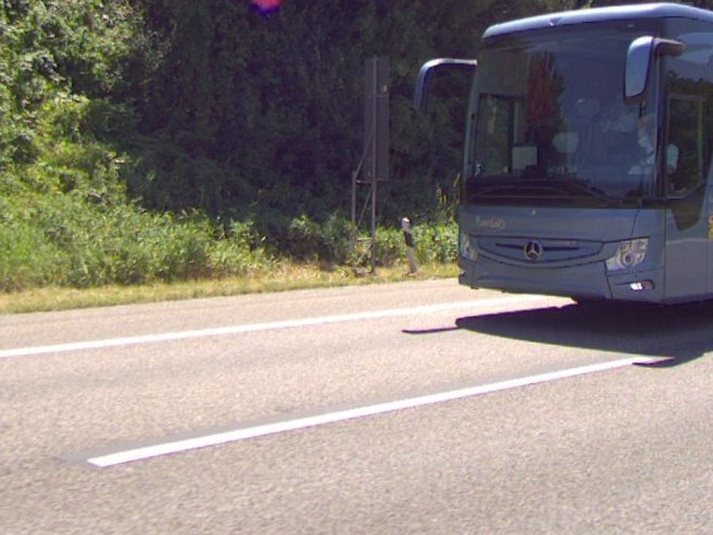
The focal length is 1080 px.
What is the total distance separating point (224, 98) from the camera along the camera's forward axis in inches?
877

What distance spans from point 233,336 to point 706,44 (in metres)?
5.97

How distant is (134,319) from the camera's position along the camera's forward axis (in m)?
11.8

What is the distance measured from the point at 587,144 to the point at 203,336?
5672 mm

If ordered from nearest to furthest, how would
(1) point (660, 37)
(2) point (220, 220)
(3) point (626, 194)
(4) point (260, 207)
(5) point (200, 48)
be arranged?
(1) point (660, 37), (3) point (626, 194), (2) point (220, 220), (4) point (260, 207), (5) point (200, 48)

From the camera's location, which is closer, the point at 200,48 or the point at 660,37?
the point at 660,37

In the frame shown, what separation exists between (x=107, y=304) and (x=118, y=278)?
3.05 m

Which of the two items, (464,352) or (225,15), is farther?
(225,15)

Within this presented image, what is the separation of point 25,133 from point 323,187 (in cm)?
645

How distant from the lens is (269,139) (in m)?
22.3

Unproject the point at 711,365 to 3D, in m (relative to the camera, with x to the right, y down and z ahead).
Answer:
(2.90, 0.76, 9.42)

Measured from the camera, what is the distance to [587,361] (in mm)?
9424

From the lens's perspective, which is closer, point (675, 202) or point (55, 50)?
point (675, 202)

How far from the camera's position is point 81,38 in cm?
2279

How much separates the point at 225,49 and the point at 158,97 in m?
1.84

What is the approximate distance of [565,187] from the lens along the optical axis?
1210cm

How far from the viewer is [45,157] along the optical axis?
19.5m

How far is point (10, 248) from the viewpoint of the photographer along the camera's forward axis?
51.6 ft

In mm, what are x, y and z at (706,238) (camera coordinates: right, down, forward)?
(3654, -312, 11944)

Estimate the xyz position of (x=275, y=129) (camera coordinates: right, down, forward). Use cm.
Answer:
(-169, -274, 2224)

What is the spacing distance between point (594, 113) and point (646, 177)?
2.28 metres

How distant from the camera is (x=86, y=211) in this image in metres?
17.4

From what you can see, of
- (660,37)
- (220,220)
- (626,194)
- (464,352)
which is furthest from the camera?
(220,220)
